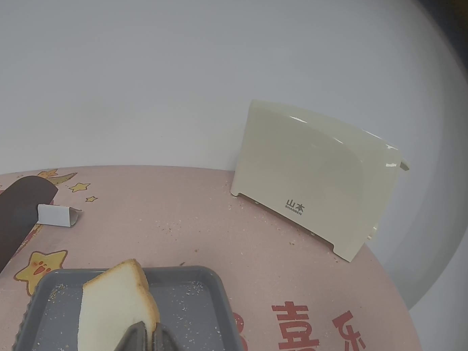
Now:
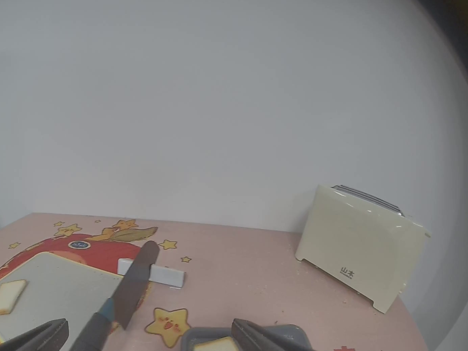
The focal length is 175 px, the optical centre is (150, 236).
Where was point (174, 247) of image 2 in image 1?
[84, 189]
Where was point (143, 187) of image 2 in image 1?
[60, 131]
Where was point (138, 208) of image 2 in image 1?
[59, 156]
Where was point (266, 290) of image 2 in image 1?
[179, 226]
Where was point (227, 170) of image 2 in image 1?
[149, 100]
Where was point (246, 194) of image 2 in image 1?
[173, 127]
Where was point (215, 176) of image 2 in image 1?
[136, 108]
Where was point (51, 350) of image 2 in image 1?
on the gripper
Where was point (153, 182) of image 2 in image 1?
[70, 124]
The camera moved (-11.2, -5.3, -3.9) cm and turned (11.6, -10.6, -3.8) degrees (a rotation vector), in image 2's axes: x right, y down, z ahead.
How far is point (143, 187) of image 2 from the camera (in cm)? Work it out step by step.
Match in image 1: (60, 131)
Lens distortion: too large to triangulate
Estimated depth ≈ 48.5 cm
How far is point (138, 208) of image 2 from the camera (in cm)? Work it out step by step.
Match in image 1: (59, 156)
Lens distortion: too large to triangulate
Estimated depth ≈ 52.1 cm
